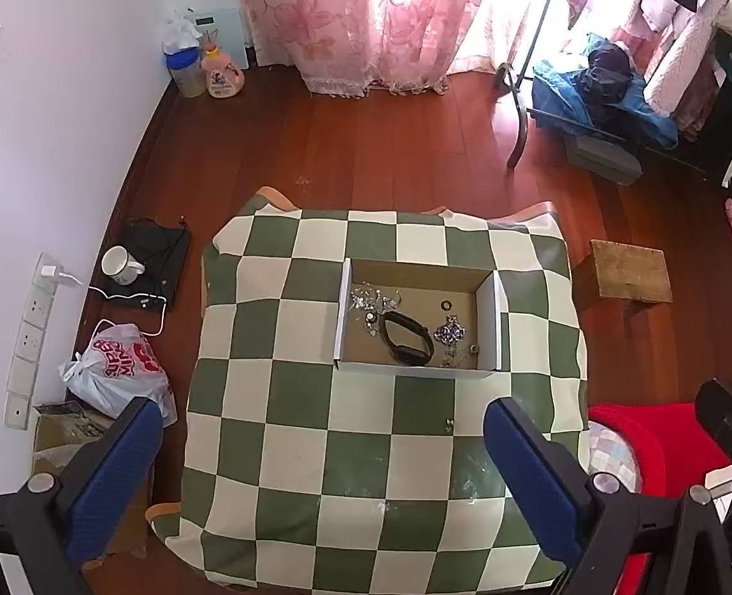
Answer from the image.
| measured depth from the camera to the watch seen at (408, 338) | 484 millimetres |
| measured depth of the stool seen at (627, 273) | 846 millimetres |
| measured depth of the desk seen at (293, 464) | 429 millimetres |
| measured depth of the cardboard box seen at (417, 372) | 428 millimetres |
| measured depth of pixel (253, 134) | 1212 millimetres |
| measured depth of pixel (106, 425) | 713 millimetres |
